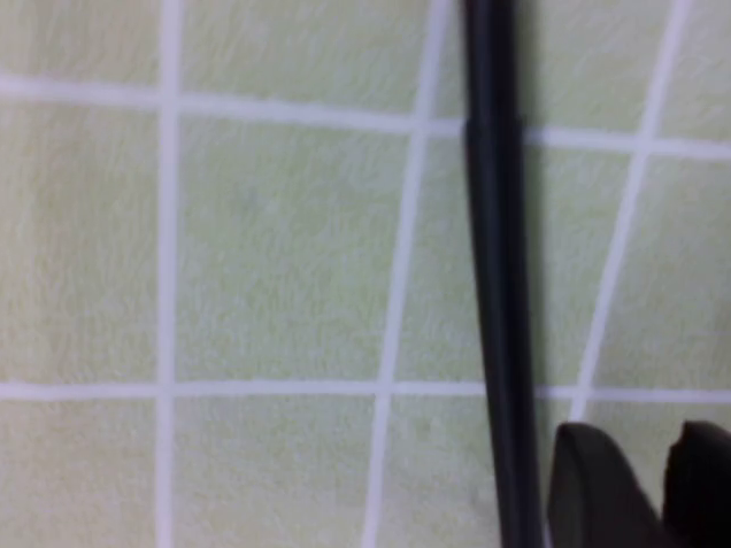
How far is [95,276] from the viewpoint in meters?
0.123

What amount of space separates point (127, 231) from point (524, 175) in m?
0.074

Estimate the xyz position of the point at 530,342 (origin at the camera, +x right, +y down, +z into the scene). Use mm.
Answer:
(35, 15, 147)

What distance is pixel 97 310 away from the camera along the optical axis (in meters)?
0.126

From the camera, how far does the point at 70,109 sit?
11.3 centimetres

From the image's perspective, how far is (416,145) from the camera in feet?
0.416

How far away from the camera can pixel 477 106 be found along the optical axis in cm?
12.5

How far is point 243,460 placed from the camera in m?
0.145

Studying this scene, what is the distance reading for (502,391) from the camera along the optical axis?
149 mm

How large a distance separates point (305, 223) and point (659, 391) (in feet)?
0.308

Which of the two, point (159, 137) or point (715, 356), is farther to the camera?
point (715, 356)

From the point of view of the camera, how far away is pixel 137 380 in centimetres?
13.3

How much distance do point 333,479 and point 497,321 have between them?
0.050 metres

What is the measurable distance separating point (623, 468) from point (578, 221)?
5.9cm

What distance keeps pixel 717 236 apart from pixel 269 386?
0.326 feet

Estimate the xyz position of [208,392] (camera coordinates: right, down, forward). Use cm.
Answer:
(-3.1, 2.4, 13.7)

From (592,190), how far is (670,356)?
0.048m

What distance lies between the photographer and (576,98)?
0.130 metres

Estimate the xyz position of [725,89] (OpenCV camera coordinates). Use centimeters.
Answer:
(7.0, -3.6, 13.6)

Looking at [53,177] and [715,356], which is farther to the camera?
[715,356]
